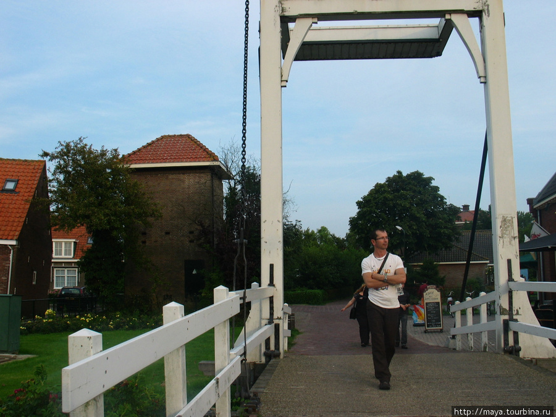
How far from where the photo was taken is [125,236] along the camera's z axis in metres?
24.6

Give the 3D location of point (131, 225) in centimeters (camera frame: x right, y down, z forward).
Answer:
(-700, 83, 2477)

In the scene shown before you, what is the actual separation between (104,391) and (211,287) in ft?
68.2

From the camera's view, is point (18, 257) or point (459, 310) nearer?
point (459, 310)

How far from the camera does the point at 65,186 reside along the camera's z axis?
75.3 ft

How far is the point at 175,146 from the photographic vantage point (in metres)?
30.0

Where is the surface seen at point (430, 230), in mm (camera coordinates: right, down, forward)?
(13304, 1889, 45344)

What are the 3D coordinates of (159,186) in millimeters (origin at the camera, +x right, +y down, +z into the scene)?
(-6652, -1244, 29031)

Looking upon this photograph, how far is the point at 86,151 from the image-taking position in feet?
76.0

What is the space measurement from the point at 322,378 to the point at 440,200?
4367cm

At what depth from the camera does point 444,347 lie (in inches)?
478

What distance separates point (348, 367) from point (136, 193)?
1990 centimetres

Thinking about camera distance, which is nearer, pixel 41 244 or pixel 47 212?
pixel 47 212

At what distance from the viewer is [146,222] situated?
24688 millimetres

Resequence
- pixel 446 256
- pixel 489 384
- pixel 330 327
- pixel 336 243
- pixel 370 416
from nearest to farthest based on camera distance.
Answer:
pixel 370 416 → pixel 489 384 → pixel 330 327 → pixel 446 256 → pixel 336 243

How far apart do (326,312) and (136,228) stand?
1141 centimetres

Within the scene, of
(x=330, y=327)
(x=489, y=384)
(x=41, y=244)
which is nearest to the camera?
(x=489, y=384)

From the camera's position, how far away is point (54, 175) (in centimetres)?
2314

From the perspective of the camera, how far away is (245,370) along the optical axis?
4.21m

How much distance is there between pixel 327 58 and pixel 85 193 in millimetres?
16912

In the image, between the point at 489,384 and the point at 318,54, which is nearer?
the point at 489,384

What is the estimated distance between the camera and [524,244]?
15883 millimetres

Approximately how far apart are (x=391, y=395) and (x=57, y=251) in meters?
54.3
